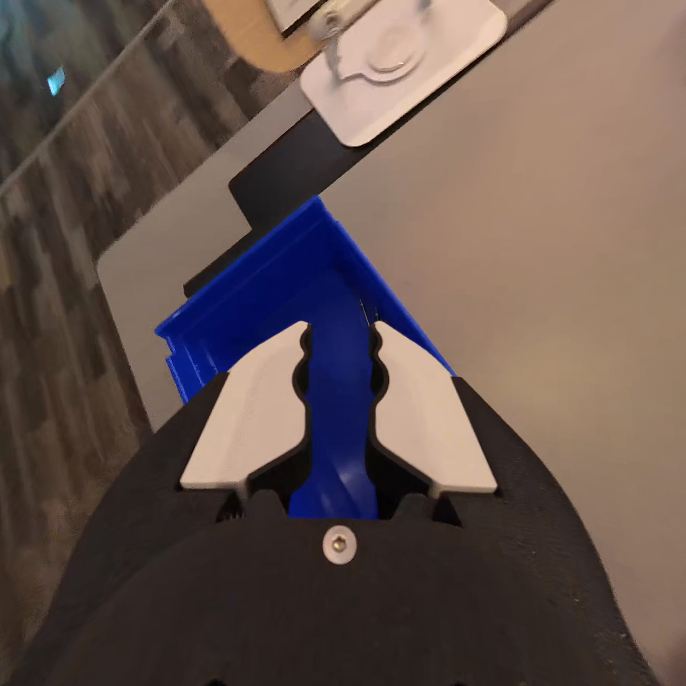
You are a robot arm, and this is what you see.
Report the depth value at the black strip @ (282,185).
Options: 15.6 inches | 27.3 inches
15.6 inches

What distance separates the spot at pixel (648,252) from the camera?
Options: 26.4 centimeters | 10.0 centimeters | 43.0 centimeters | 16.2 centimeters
26.4 centimeters

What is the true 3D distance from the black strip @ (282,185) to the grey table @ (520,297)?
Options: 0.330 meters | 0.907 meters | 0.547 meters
0.330 meters

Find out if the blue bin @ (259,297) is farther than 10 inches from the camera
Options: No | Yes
Yes

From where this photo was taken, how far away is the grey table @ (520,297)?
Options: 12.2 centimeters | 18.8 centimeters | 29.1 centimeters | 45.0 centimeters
29.1 centimeters

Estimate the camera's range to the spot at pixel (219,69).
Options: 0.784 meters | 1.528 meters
1.528 meters

